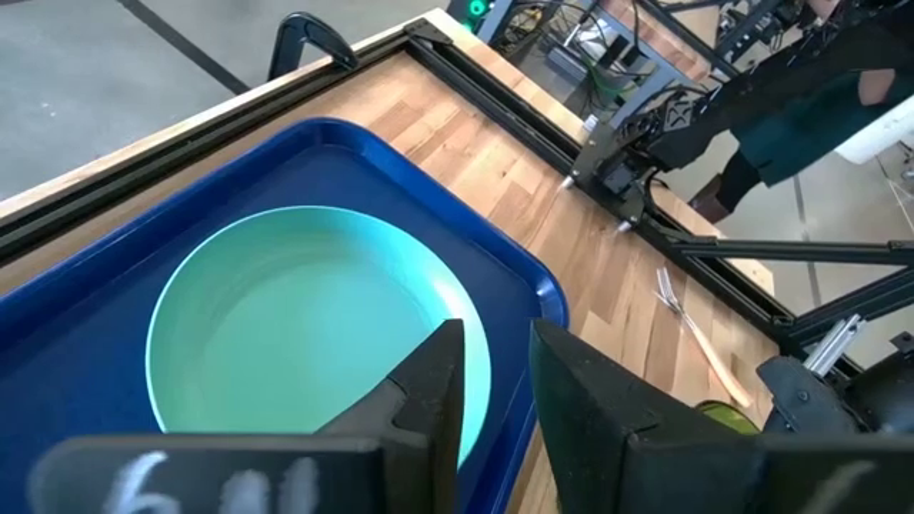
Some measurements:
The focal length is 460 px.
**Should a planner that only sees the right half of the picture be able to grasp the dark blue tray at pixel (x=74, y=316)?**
No.

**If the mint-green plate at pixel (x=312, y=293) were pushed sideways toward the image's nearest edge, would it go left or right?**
Left.

